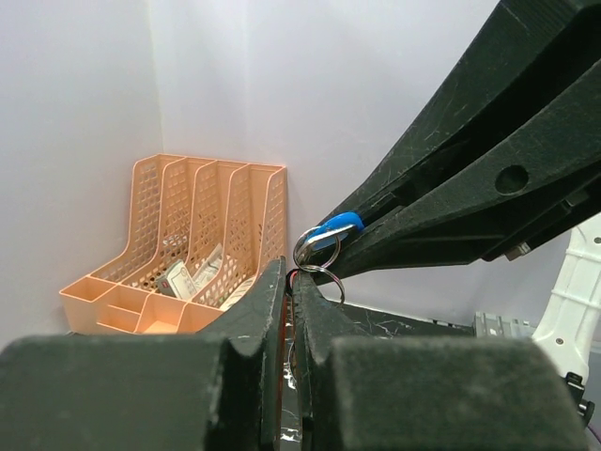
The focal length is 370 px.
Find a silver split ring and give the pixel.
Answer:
(316,248)

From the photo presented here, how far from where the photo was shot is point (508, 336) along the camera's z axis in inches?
26.97

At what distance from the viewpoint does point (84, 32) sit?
65.3 cm

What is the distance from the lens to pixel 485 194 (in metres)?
0.114

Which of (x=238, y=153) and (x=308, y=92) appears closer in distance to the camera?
(x=308, y=92)

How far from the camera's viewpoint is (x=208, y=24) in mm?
716

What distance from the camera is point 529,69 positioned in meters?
0.106

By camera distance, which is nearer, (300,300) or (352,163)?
(300,300)

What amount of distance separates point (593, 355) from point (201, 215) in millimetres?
782

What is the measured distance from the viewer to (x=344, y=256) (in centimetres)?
14.0

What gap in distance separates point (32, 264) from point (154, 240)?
25.8cm

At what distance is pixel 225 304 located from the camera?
0.719 m

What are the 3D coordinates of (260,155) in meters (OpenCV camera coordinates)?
(-0.070, -0.153, 0.780)

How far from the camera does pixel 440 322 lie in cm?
75.7

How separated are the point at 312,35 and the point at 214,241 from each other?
46.0 centimetres

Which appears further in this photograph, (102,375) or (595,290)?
(595,290)

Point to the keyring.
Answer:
(339,284)

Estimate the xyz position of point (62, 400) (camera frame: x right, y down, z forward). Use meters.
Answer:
(-0.019, 0.014, 0.030)

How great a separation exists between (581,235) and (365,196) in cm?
39.3
